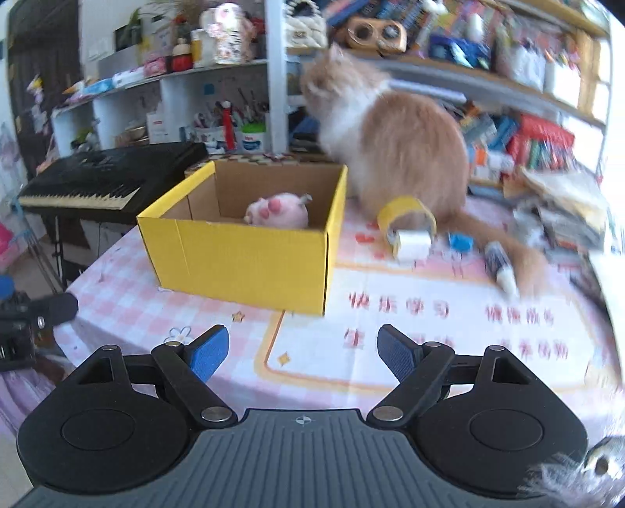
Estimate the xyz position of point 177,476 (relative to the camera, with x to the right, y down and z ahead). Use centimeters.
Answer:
(-2.2, 3.8, 3.7)

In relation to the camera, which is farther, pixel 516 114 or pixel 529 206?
pixel 516 114

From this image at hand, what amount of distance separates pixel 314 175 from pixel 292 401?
13.08 inches

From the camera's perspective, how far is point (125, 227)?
1.101 meters

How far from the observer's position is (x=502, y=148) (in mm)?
620

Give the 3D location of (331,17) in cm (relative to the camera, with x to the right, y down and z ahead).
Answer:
(7.1, -60.2, 53.5)

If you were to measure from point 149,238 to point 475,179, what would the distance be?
747 millimetres

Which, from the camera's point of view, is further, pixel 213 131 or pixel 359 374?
pixel 213 131

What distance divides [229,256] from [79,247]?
1.705 meters

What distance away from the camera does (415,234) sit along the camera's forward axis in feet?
1.351

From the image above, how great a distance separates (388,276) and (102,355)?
37.9 centimetres

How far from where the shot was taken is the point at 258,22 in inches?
23.18

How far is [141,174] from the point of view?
0.686m

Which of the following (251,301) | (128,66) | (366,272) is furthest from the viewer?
(128,66)

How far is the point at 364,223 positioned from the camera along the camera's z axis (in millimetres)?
525

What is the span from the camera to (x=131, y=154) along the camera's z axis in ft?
2.576

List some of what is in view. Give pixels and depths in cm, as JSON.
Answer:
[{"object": "tape roll", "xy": [406, 218], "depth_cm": 44.6}]

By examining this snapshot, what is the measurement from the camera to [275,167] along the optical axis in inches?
18.08
